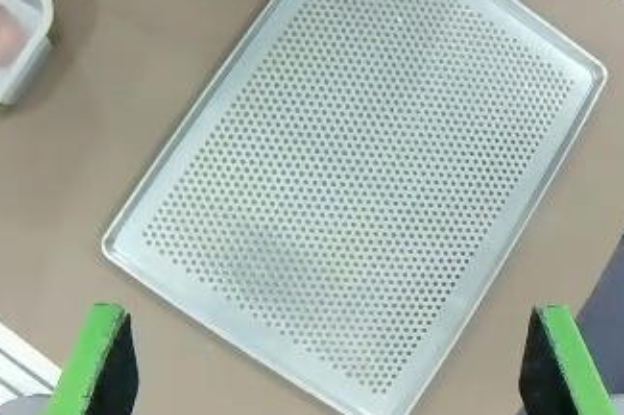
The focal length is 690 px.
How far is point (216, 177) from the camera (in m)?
0.598
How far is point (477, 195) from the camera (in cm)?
62.0
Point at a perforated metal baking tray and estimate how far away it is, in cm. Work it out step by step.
Position in the image: (335, 204)
Opposite edges: (221, 68), (503, 258)
Size in pixels = sqrt((503 - 221)**2 + (258 - 68)**2) = 340 px
Real size ~ 30.7 cm
Depth = focal length * real size / size in pixels = 690 * 30.7 / 340 = 62.3 cm
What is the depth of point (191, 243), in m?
0.588
